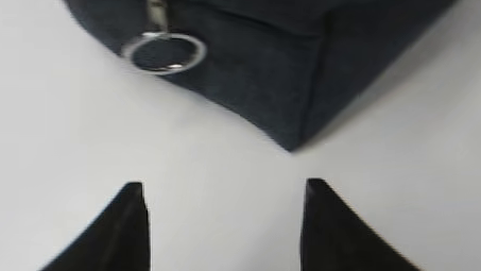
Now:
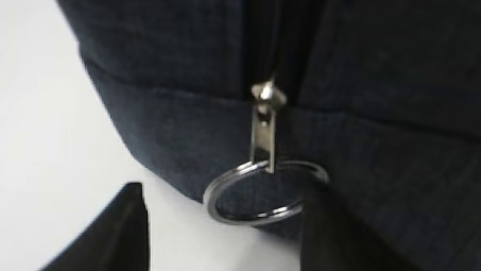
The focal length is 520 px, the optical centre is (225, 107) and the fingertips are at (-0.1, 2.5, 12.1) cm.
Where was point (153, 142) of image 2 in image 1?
[90, 17]
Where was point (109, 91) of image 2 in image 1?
out of view
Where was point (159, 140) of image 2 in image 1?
[94, 15]
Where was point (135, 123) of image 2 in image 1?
[78, 3]
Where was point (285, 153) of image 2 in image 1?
[173, 28]
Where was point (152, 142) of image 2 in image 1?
[90, 17]
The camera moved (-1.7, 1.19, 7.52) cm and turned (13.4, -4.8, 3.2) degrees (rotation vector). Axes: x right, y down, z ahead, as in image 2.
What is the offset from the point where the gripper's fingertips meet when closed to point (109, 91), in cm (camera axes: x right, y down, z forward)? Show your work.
Same point in image 1: out of view, so can't triangulate
Depth by eye ≈ 12.7 cm
Right of the camera = (x − centre x) × depth ÷ focal length = (109 − 225) × 12.7 ÷ 520 = -2.8 cm
Down from the camera = (y − centre y) × depth ÷ focal length = (91 − 107) × 12.7 ÷ 520 = -0.4 cm
Offset = (right, down, depth) − fingertips = (-2.8, -0.4, 12.7) − (-0.1, 2.5, 12.1) = (-2.7, -2.9, 0.6) cm
If I closed now, would that point be between the fingertips? no
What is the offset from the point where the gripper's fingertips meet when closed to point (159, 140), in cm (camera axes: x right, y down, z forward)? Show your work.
Same point in image 1: (94, 15)
Lens distortion: small
With the camera's turn undone = (94, 15) rotated by (-13.4, 4.8, -3.2) degrees = (140, 144)
Parallax in x = 140 − 159 = -19 px
Pixels from centre = 140 − 225 = -85 px
Depth = (focal length × move right − pixels from centre × move ahead) ÷ parallax = (520 × (-1.7) − (-85) × 7.52) ÷ (-19) = (-884 − (-639.2)) ÷ (-19) = -244.8 ÷ (-19) = 12.9 cm
Right of the camera = (x − centre x) × depth ÷ focal length = (159 − 225) × 12.9 ÷ 520 = -1.6 cm
Down from the camera = (y − centre y) × depth ÷ focal length = (140 − 107) × 12.9 ÷ 520 = 0.8 cm
Offset = (right, down, depth) − fingertips = (-1.6, 0.8, 12.9) − (-0.1, 2.5, 12.1) = (-1.5, -1.7, 0.8) cm
If I closed now, would that point be between the fingertips? maybe
